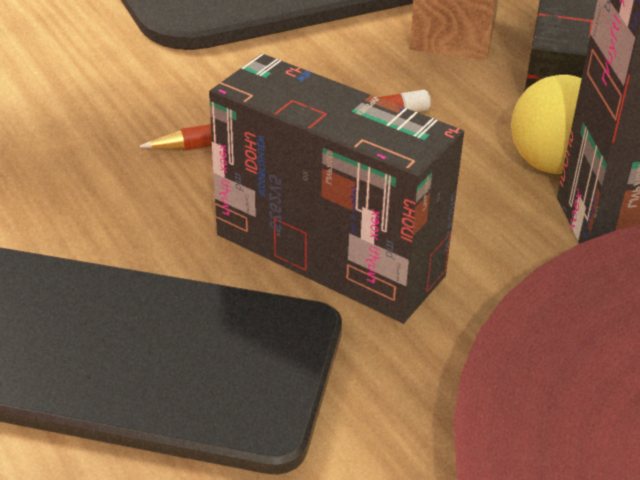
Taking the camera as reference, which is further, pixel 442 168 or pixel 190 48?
pixel 190 48

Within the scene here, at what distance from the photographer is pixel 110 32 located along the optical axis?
0.53m

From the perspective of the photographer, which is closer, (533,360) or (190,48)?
(533,360)

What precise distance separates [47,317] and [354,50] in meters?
0.22

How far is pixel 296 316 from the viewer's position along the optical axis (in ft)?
1.22

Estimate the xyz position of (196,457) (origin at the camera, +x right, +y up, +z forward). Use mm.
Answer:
(-38, -66, 332)

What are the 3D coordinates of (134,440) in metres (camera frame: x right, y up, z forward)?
(-0.057, -0.061, 0.334)

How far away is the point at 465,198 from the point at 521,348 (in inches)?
4.03

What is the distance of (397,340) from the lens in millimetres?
375

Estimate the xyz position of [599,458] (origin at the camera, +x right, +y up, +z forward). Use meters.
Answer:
(0.085, -0.067, 0.333)

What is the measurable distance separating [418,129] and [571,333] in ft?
0.28

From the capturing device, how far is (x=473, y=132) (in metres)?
0.47

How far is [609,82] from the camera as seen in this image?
0.37m

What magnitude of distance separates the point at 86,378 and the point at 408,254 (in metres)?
0.11

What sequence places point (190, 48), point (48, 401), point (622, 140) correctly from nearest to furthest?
point (48, 401), point (622, 140), point (190, 48)

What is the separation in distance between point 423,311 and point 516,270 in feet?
0.14

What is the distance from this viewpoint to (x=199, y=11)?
52.5cm

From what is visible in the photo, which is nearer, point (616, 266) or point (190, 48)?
point (616, 266)

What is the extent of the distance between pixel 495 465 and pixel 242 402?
3.22 inches

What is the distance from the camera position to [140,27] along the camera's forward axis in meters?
0.52

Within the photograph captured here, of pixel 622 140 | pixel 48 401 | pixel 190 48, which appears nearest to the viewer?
pixel 48 401

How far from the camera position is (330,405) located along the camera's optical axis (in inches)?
13.89

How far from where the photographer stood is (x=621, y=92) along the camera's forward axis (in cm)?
36.4
